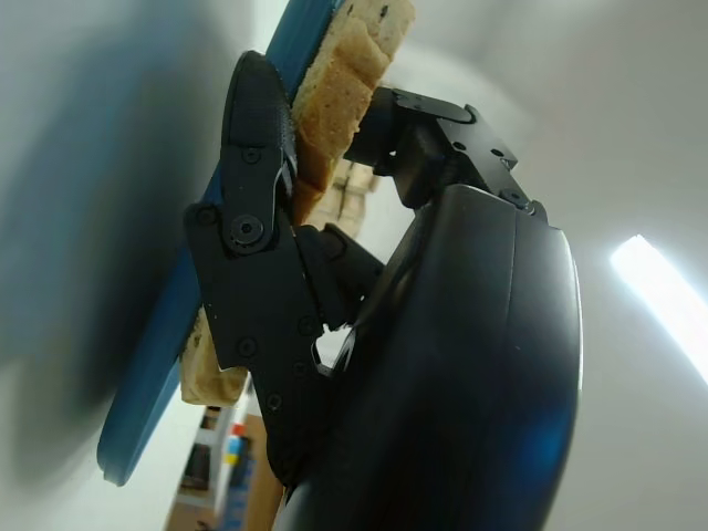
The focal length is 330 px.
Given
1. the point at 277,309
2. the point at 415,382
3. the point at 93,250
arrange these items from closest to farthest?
the point at 415,382 → the point at 277,309 → the point at 93,250

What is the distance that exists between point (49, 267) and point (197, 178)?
0.084m

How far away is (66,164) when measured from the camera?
78 millimetres

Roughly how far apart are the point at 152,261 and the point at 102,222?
42 mm

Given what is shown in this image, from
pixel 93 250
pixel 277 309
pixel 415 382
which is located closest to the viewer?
pixel 415 382

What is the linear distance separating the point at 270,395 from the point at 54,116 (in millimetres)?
76

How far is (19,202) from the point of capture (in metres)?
0.069

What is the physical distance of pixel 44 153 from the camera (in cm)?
7.1

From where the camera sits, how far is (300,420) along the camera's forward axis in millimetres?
73

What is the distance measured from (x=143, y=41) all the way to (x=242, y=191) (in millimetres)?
54

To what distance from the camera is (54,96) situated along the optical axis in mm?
68

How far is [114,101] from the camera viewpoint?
0.087m

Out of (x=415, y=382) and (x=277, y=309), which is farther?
(x=277, y=309)

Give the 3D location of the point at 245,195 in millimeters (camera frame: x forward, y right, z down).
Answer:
(79, -24, -16)

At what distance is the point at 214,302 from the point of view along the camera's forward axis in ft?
0.249

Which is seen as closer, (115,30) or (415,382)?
(415,382)

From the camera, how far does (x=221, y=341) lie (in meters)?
0.075

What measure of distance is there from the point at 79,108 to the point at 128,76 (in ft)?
0.066

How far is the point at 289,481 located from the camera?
71 mm

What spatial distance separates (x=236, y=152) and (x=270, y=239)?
2.3 cm

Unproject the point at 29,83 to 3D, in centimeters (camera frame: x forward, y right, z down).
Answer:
(6.1, -6.0, -3.4)

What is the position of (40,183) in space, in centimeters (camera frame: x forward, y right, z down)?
(7.3, -6.7, -1.7)
